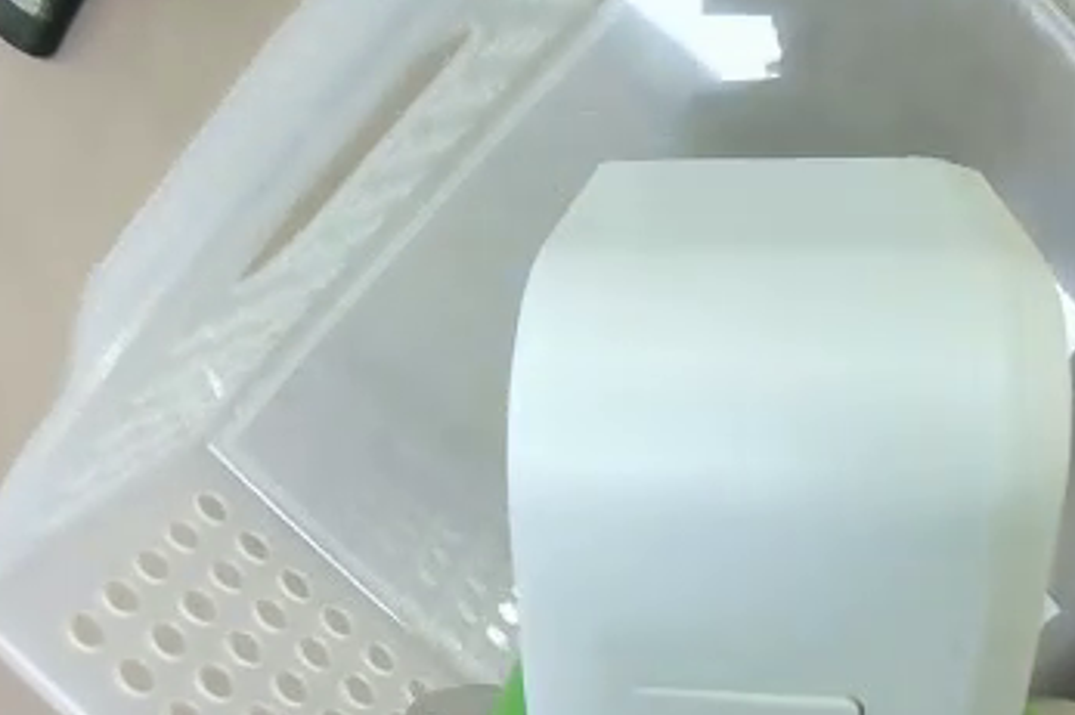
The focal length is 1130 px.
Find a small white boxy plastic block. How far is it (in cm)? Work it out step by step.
Location: (791, 369)
Edges: (518, 572), (1048, 572)
Span in pixels = 1048 - 518 = 530 px
Physical span ≈ 4.1 cm
Depth = focal length × physical span / span in pixels = 1130 × 4.1 / 530 = 8.7 cm
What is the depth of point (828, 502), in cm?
8.0
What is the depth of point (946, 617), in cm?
8.2
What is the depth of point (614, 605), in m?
0.085
